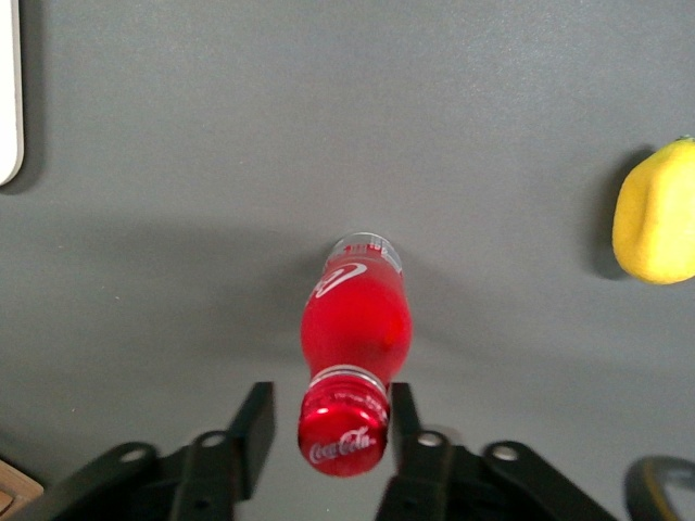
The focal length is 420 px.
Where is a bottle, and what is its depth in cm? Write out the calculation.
Location: (355, 320)
Opposite edges: (303, 352), (405, 356)
Size in the image = √((405 − 303)² + (356 − 352)²) = 102 px
Real size ≈ 4.4 cm
Distance from the camera = focal length × real size ÷ size in the image = 420 × 4.4 ÷ 102 = 18.1 cm
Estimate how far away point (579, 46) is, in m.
0.255
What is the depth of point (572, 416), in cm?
31.9
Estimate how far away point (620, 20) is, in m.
0.250
